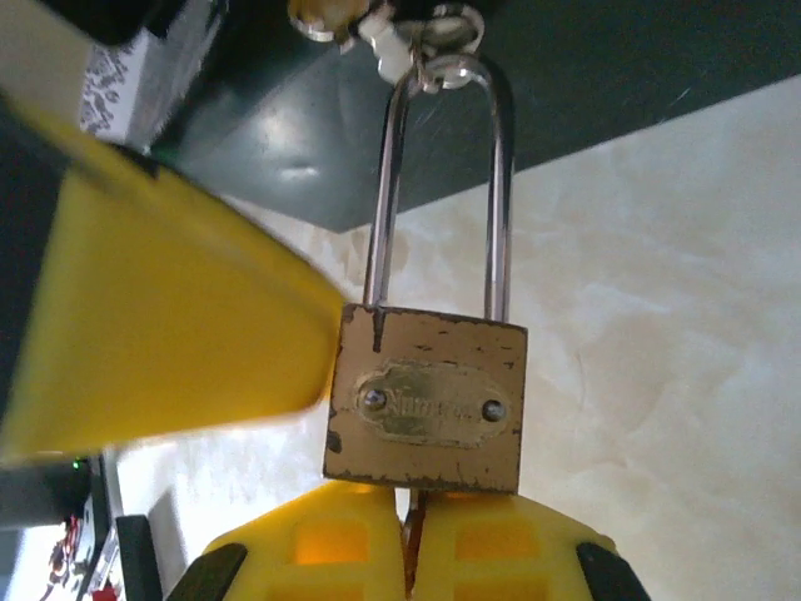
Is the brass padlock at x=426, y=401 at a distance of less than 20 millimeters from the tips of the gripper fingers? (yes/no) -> No.
